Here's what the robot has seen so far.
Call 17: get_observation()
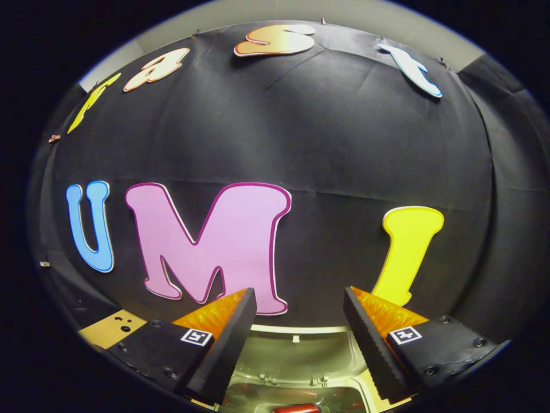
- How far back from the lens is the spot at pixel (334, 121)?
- 277mm.
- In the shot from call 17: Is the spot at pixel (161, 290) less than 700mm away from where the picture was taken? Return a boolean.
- True
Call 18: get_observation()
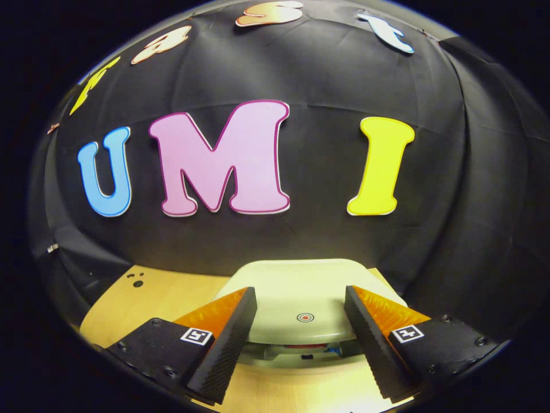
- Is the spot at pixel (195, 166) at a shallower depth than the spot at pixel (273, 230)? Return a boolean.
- True
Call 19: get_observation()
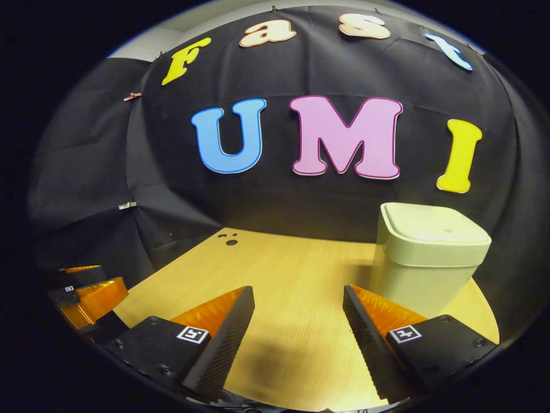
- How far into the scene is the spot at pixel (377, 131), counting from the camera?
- 456mm.
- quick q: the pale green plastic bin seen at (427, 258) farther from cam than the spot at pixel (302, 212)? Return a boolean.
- False
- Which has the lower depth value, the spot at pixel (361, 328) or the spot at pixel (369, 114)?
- The spot at pixel (361, 328).
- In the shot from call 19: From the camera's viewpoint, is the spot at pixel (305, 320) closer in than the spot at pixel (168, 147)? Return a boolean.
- True
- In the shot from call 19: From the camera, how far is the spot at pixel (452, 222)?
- 218mm.
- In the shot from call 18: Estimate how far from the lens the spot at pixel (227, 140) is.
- 386mm.
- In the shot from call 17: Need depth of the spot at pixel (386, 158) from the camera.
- 275mm.
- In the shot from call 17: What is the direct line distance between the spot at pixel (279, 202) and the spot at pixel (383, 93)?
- 337mm.
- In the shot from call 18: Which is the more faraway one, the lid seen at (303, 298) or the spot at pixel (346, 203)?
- The spot at pixel (346, 203).
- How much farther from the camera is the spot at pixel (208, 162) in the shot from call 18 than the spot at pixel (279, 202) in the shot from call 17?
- 110mm.
